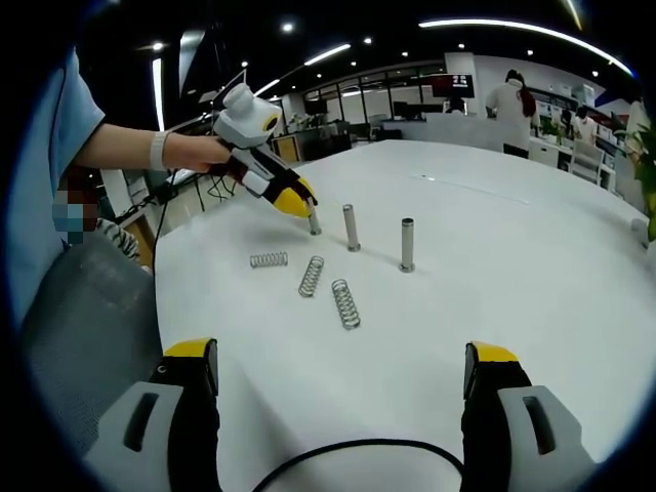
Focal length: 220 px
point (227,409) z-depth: 0.122 m
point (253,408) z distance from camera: 0.124 m
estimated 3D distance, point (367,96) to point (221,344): 6.086 m
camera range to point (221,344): 0.178 m
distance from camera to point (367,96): 4.583 m
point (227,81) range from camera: 3.440 m
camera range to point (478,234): 0.254 m
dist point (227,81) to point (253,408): 5.847 m
